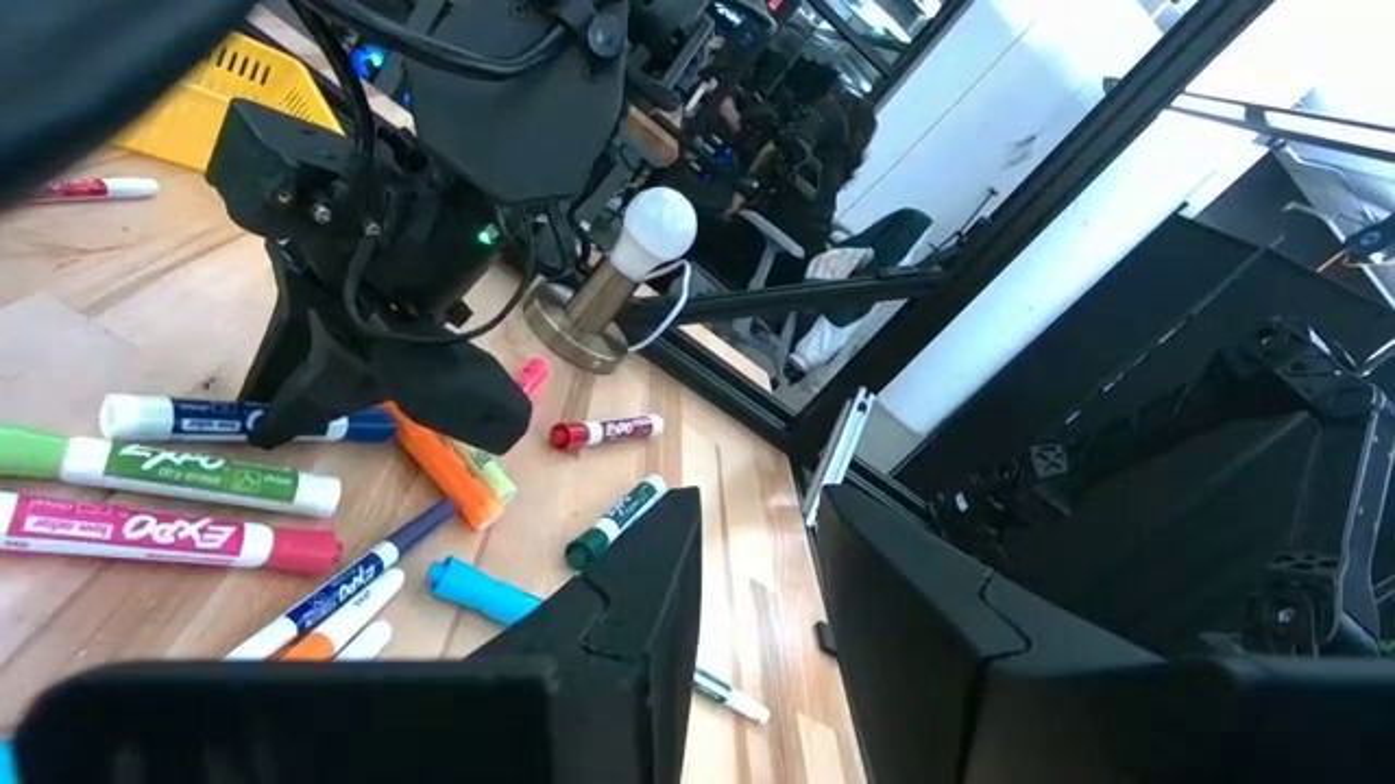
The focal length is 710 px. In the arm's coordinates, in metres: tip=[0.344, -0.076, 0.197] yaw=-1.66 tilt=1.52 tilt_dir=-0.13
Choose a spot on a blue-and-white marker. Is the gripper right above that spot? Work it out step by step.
Blue-and-white marker: pixel (142, 417)
Where the gripper would land: below the picture
Gap right in the picture ≈ -0.152 m
Gap up in the picture ≈ 0.153 m
Picture right, in the arm's axes = (cos(yaw), sin(yaw)) = (cos(-1.66), sin(-1.66)) = (-0.089, -0.996)
Picture up, in the arm's axes = (-sin(yaw), cos(yaw)) = (0.996, -0.089)
Move = gap right × picture right + gap up × picture up = -0.152 × (-0.089, -0.996) + 0.153 × (0.996, -0.089) = (0.166, 0.138) m
Goal = tip + move = (0.344, -0.076) + (0.166, 0.138) = (0.510, 0.062) m
Length of the move = √(0.166² + 0.138²) = 0.216 m
Lined up (within 0.02 m)? 0.216 ≥ 0.02, so no
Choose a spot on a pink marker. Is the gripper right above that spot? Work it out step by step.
Pink marker: pixel (59, 525)
Where the gripper would land: below the picture
Gap right in the picture ≈ -0.138 m
Gap up in the picture ≈ 0.101 m
Picture right, in the arm's axes = (cos(yaw), sin(yaw)) = (cos(-1.66), sin(-1.66)) = (-0.089, -0.996)
Picture up, in the arm's axes = (-sin(yaw), cos(yaw)) = (0.996, -0.089)
Move = gap right × picture right + gap up × picture up = -0.138 × (-0.089, -0.996) + 0.101 × (0.996, -0.089) = (0.113, 0.128) m
Goal = tip + move = (0.344, -0.076) + (0.113, 0.128) = (0.457, 0.052) m
Length of the move = √(0.113² + 0.128²) = 0.171 m
Lined up (within 0.02 m)? 0.171 ≥ 0.02, so no
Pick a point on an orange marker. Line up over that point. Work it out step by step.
Orange marker: pixel (432, 454)
Where the gripper would land: below the picture
Gap right in the picture ≈ -0.055 m
Gap up in the picture ≈ 0.234 m
Picture right, in the arm's axes = (cos(yaw), sin(yaw)) = (cos(-1.66), sin(-1.66)) = (-0.089, -0.996)
Picture up, in the arm's axes = (-sin(yaw), cos(yaw)) = (0.996, -0.089)
Move = gap right × picture right + gap up × picture up = -0.055 × (-0.089, -0.996) + 0.234 × (0.996, -0.089) = (0.238, 0.034) m
Goal = tip + move = (0.344, -0.076) + (0.238, 0.034) = (0.582, -0.042) m
Length of the move = √(0.238² + 0.034²) = 0.240 m
Lined up before the move (within 0.02 m)? 0.240 ≥ 0.02, so no
